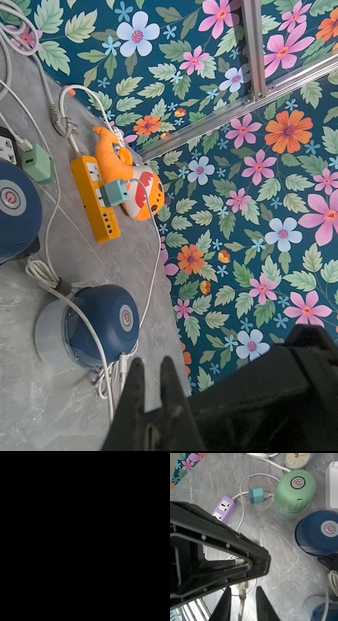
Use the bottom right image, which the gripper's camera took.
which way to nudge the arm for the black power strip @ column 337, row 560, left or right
Right
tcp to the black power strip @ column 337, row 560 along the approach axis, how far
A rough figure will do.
12 cm
